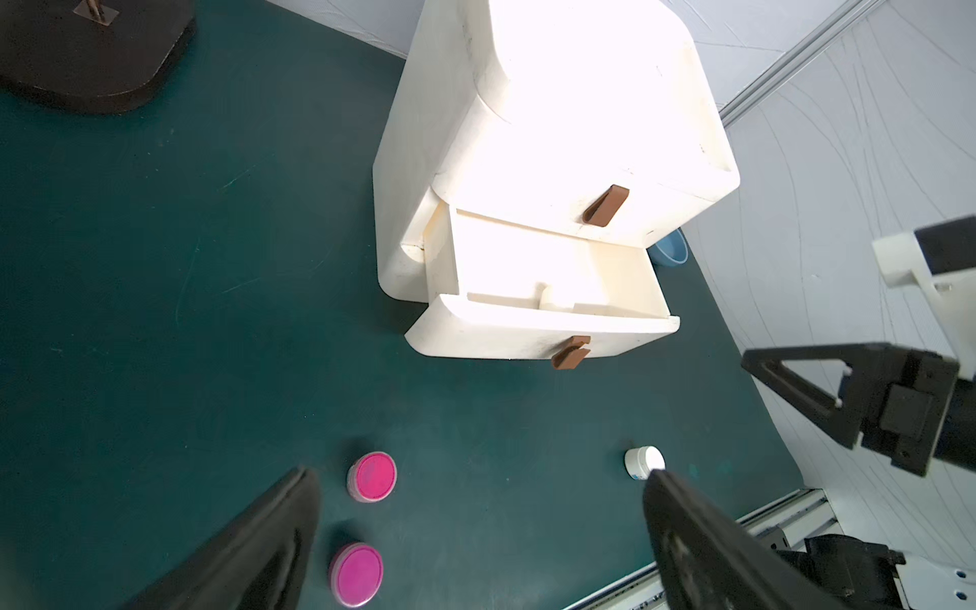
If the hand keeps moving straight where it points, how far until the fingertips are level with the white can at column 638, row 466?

Approx. 21.9 centimetres

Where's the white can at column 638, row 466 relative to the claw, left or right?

Right

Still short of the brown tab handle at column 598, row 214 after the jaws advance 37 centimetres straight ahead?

No

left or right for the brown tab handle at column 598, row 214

Right

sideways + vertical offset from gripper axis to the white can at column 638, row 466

Right 18.8 centimetres and down 27.1 centimetres

